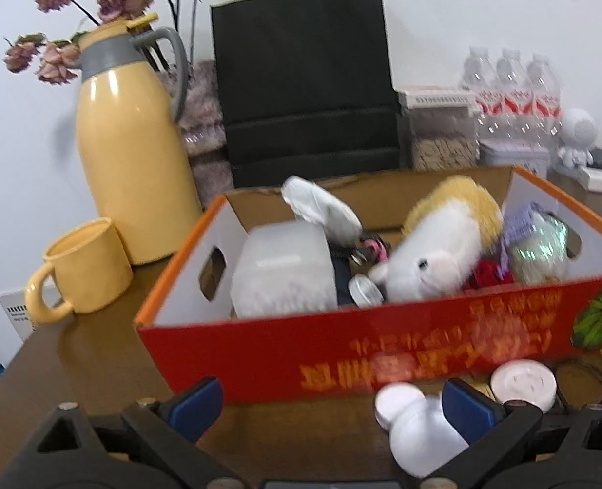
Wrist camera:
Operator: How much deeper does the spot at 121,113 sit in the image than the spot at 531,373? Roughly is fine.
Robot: 20cm
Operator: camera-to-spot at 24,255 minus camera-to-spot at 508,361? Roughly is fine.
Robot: 62cm
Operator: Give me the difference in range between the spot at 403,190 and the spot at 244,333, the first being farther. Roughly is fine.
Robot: 20cm
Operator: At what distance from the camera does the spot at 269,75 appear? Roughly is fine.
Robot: 49cm
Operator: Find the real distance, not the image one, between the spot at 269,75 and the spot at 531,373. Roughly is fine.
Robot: 49cm
